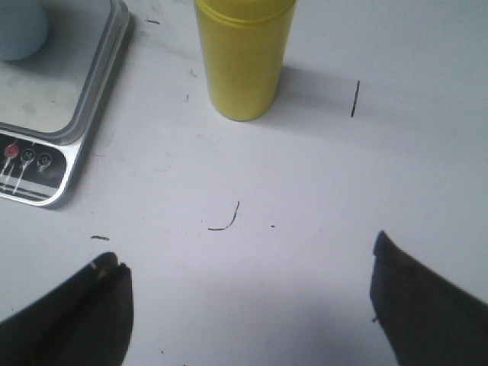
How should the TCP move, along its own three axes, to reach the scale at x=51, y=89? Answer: The gripper should go 0.161 m left, 0.027 m up and 0.216 m forward.
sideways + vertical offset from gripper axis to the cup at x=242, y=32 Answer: The in-plane displacement from the gripper axis to the cup at x=242, y=32 amounts to 0.003 m left and 0.071 m up.
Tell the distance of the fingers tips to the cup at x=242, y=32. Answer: Close to 0.148 m.
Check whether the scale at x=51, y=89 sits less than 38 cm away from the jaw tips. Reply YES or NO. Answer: YES
